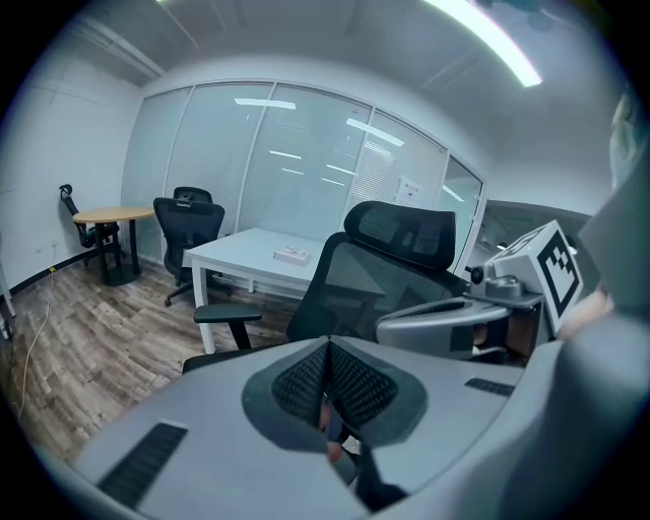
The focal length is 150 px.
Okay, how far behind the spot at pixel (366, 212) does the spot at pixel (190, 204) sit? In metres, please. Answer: The gap is 0.26 m.
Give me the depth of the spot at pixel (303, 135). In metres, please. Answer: Estimated at 1.25 m.
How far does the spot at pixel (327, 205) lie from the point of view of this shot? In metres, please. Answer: About 1.51 m.
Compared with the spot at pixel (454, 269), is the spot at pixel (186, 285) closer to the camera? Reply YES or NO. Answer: YES
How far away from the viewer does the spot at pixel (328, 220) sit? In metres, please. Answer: Depth: 1.57 m.
